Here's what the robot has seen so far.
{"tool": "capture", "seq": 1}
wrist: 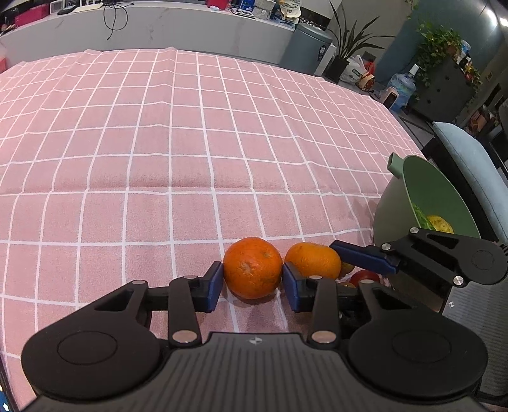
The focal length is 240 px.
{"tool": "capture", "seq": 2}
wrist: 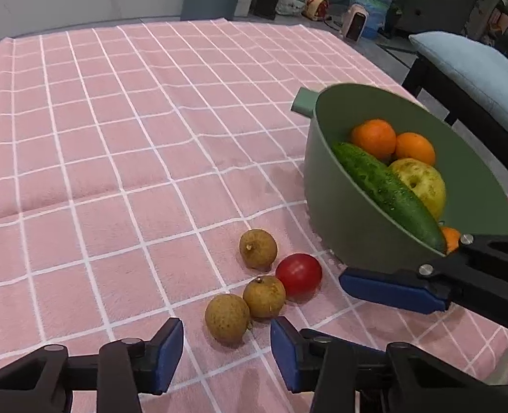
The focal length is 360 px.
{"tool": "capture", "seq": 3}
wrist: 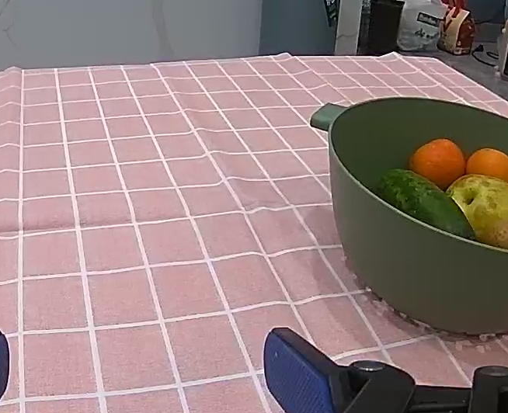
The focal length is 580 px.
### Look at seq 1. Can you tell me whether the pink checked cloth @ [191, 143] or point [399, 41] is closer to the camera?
The pink checked cloth @ [191, 143].

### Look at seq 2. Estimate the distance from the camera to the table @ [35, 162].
24.8 cm.

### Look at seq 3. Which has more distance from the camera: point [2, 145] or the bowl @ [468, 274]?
Point [2, 145].

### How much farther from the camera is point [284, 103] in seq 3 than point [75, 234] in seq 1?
46.2 cm.

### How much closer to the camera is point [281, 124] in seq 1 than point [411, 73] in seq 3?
43.6 cm.

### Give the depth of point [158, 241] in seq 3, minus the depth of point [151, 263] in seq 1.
21.9 cm.

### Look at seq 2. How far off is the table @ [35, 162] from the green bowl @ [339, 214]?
23.6 cm.

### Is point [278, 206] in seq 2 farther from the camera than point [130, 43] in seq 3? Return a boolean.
False

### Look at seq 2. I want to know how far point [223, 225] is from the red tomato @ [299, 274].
6.9 cm.

